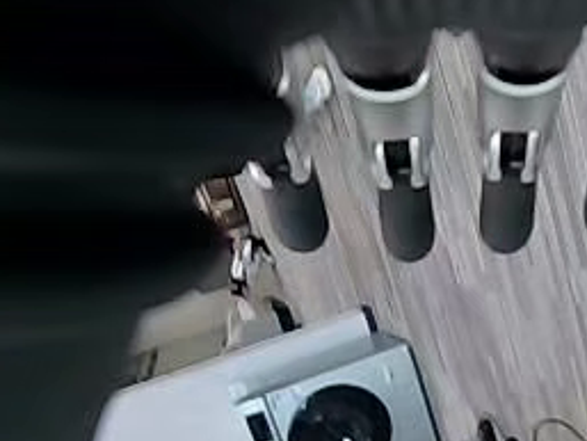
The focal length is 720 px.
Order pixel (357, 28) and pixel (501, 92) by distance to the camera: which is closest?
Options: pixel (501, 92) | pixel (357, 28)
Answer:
pixel (357, 28)
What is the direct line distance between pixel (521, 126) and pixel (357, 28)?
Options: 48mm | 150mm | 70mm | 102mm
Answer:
70mm
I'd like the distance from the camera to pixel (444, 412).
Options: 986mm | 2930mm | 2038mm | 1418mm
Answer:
2038mm
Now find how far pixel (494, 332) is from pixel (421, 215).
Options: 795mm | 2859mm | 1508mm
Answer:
1508mm
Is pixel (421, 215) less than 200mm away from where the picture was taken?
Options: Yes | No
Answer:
Yes
